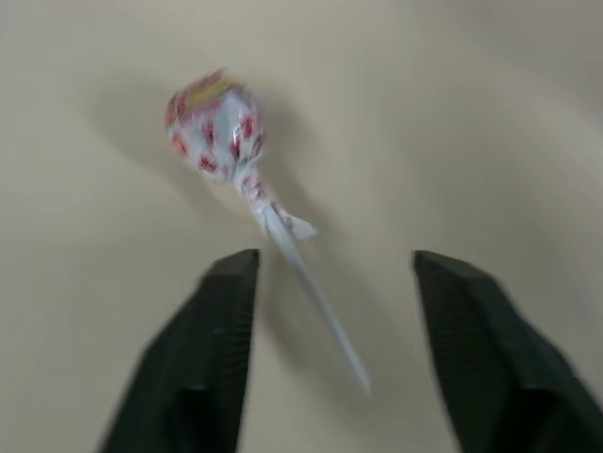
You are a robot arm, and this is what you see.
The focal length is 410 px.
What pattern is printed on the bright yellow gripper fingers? The fingers are black, not yellow
How far does the camera sit from the spot at pixel (323, 263)? A rough figure will do. 11 cm
Work out how far the spot at pixel (246, 191) is from the camera's viewpoint. A rough figure will do. 11 cm
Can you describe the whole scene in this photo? A wrapped lollipop with a white stick lies on a plain, pale beige surface. Its wrapper is white with red or pink markings and a yellowish patch. Two dark gripper fingers reach in from the bottom edge, and the picture is slightly blurry.
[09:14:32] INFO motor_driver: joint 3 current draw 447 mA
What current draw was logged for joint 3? 447 mA
Estimate the distance between the camera and the pink-silver lollipop at (214, 124). A rough figure will do. 10 cm
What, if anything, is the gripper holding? Nothing
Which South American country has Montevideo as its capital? Uruguay
